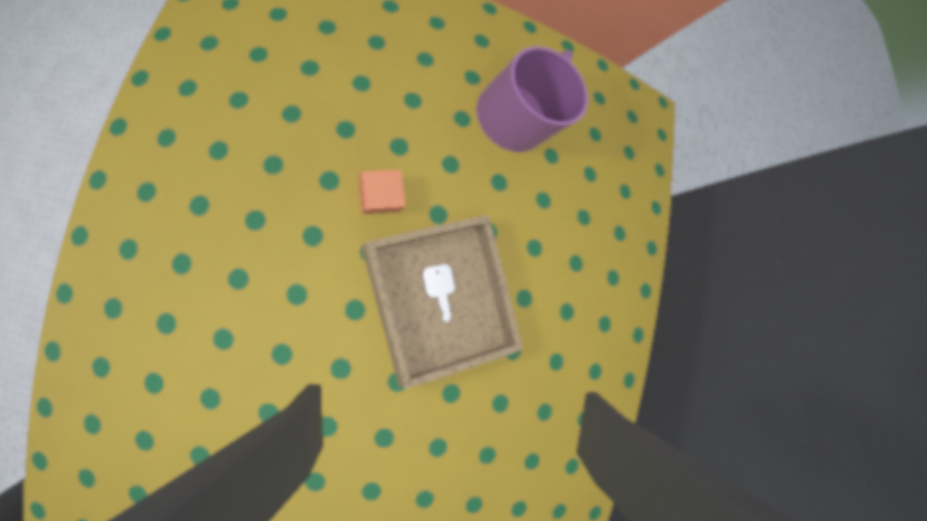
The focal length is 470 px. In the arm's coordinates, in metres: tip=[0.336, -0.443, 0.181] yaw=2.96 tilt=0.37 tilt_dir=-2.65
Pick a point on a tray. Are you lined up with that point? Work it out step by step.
Tray: pixel (423, 315)
Spot straight below the gripper: (344, 358)
Error right in the image ≈ 0.070 m
Error up in the image ≈ 0.041 m
Image right, in the arm's axes = (cos(yaw), sin(yaw)) = (cos(2.96), sin(2.96)) = (-0.984, 0.181)
Image up, in the arm's axes = (-sin(yaw), cos(yaw)) = (-0.181, -0.984)
Move = error right · image right + error up · image up = 0.070 · (-0.984, 0.181) + 0.041 · (-0.181, -0.984) = (-0.076, -0.028) m
Target = tip + move = (0.336, -0.443) + (-0.076, -0.028) = (0.260, -0.471) m
Length of the move = √((-0.076)² + (-0.028)²) = 0.081 m
Lined up (within 0.02 m)? 0.081 ≥ 0.02, so no
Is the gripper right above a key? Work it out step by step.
Key: pixel (440, 286)
Spot straight below the gripper: (344, 358)
Error right in the image ≈ 0.084 m
Error up in the image ≈ 0.068 m
Image right, in the arm's axes = (cos(yaw), sin(yaw)) = (cos(2.96), sin(2.96)) = (-0.984, 0.181)
Image up, in the arm's axes = (-sin(yaw), cos(yaw)) = (-0.181, -0.984)
Move = error right · image right + error up · image up = 0.084 · (-0.984, 0.181) + 0.068 · (-0.181, -0.984) = (-0.095, -0.052) m
Target = tip + move = (0.336, -0.443) + (-0.095, -0.052) = (0.241, -0.495) m
Length of the move = √((-0.095)² + (-0.052)²) = 0.108 m
Lined up (within 0.02 m)? 0.108 ≥ 0.02, so no
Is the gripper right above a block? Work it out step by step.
Block: pixel (380, 191)
Spot straight below the gripper: (344, 358)
Error right in the image ≈ 0.021 m
Error up in the image ≈ 0.146 m
Image right, in the arm's axes = (cos(yaw), sin(yaw)) = (cos(2.96), sin(2.96)) = (-0.984, 0.181)
Image up, in the arm's axes = (-sin(yaw), cos(yaw)) = (-0.181, -0.984)
Move = error right · image right + error up · image up = 0.021 · (-0.984, 0.181) + 0.146 · (-0.181, -0.984) = (-0.047, -0.140) m
Target = tip + move = (0.336, -0.443) + (-0.047, -0.140) = (0.289, -0.583) m
Length of the move = √((-0.047)² + (-0.140)²) = 0.148 m
Lined up (within 0.02 m)? 0.148 ≥ 0.02, so no
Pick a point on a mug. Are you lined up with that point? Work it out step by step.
Mug: pixel (540, 89)
Spot straight below the gripper: (344, 358)
Error right in the image ≈ 0.184 m
Error up in the image ≈ 0.286 m
Image right, in the arm's axes = (cos(yaw), sin(yaw)) = (cos(2.96), sin(2.96)) = (-0.984, 0.181)
Image up, in the arm's axes = (-sin(yaw), cos(yaw)) = (-0.181, -0.984)
Move = error right · image right + error up · image up = 0.184 · (-0.984, 0.181) + 0.286 · (-0.181, -0.984) = (-0.233, -0.248) m
Target = tip + move = (0.336, -0.443) + (-0.233, -0.248) = (0.103, -0.691) m
Length of the move = √((-0.233)² + (-0.248)²) = 0.340 m
Lined up (within 0.02 m)? 0.340 ≥ 0.02, so no
